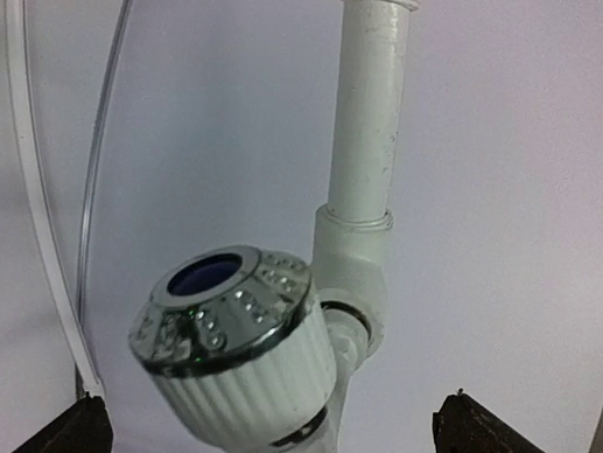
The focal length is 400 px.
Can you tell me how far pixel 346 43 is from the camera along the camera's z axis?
13.7 cm

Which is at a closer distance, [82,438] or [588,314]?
[82,438]

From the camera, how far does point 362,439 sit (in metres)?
0.580

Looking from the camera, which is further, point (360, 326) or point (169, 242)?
point (169, 242)

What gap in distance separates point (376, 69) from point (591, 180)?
62.1 cm

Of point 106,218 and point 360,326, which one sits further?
point 106,218

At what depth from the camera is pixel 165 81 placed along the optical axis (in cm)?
60.2

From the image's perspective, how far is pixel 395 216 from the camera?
1.903ft

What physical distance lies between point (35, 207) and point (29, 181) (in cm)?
3.6

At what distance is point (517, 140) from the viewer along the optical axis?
56.5 centimetres

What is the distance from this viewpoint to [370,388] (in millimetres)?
581

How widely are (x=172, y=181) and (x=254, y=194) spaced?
0.440 feet

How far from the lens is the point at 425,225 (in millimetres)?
577

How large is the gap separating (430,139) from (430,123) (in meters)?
0.026

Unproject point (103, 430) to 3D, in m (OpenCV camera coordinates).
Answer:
(-0.051, 0.053, 0.086)

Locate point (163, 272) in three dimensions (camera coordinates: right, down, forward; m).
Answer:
(-0.215, 0.073, 0.603)

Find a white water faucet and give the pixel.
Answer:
[240, 352]

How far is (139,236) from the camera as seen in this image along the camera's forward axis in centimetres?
60.5
